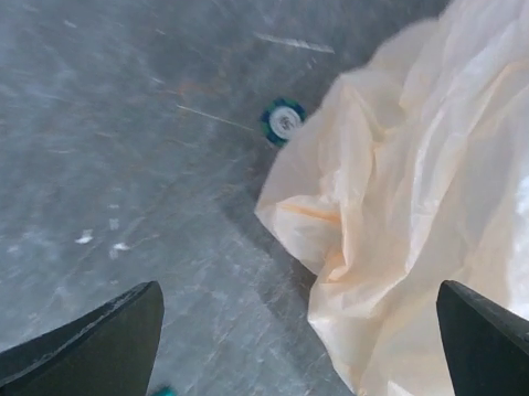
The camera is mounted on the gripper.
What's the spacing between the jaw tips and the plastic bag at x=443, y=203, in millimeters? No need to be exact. 156
